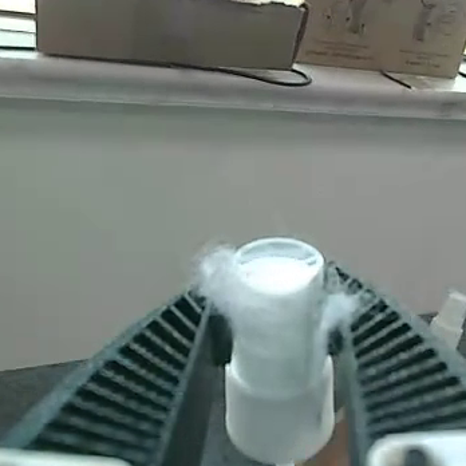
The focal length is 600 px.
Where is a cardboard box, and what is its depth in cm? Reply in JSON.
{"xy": [131, 19], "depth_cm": 38.9}
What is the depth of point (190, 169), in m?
0.490
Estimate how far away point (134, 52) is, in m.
0.402
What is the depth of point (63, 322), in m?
0.492
